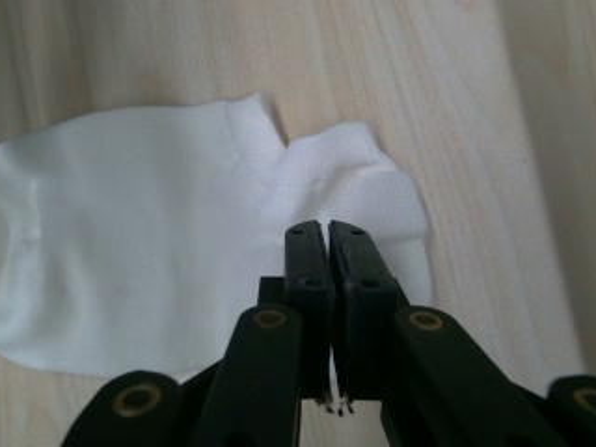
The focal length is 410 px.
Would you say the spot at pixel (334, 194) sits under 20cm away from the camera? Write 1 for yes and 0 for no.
1
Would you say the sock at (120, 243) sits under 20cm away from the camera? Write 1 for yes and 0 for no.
1
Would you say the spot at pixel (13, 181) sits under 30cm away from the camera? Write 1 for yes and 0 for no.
1
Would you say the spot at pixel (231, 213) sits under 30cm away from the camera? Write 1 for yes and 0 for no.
1
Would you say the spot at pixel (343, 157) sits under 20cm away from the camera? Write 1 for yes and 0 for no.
1
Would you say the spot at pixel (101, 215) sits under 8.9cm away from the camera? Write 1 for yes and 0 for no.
0
